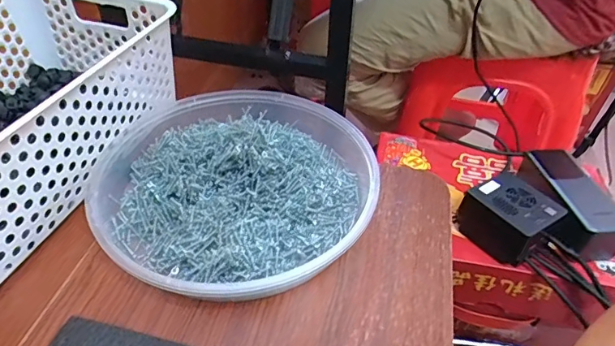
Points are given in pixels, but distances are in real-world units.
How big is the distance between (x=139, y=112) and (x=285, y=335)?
25.4 centimetres

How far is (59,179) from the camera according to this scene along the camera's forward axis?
13.86 inches

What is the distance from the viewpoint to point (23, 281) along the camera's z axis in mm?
342

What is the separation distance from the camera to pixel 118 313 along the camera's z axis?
325mm

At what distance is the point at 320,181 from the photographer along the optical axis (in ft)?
1.31

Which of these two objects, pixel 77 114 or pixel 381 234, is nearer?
pixel 77 114

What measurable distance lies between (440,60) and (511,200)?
373 mm

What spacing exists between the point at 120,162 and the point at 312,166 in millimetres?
180

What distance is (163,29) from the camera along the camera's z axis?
0.43 meters

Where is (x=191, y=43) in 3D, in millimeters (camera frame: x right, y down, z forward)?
(-172, -193, 671)

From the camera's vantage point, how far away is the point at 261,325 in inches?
12.53

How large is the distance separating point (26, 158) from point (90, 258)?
0.09m

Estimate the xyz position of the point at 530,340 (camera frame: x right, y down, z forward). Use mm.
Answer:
(261, 197, 529)

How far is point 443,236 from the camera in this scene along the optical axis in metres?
0.38

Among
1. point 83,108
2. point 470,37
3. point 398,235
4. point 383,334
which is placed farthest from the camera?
point 470,37

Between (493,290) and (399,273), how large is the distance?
0.17 m

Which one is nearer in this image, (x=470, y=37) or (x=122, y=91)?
(x=122, y=91)

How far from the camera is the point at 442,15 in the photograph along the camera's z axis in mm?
692

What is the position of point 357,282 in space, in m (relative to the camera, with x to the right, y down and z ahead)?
(0.039, 0.085, 0.352)

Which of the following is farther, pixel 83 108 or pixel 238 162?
pixel 238 162

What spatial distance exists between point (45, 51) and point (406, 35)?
0.51 m

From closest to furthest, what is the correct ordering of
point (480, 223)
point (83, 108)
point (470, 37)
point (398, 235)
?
point (83, 108) → point (398, 235) → point (480, 223) → point (470, 37)

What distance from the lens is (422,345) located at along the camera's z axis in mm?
312
